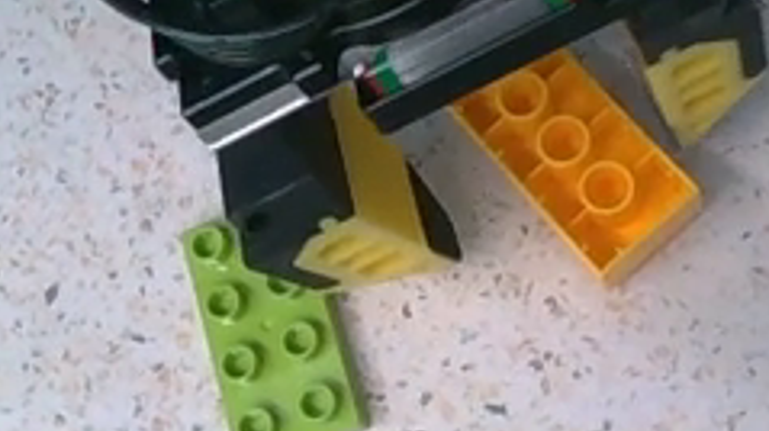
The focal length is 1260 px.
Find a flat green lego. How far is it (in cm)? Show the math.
Pixel: (278, 342)
Endpoints: (210, 352), (338, 320)
Apparent size = √((338 - 210)² + (352 - 320)²) = 132 px
Physical size ≈ 3.2 cm
Distance from the camera = focal length × physical size / apparent size = 1260 × 3.2 / 132 = 30.5 cm
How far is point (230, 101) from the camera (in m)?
0.232
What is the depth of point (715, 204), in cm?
31.9
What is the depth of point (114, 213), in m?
0.339
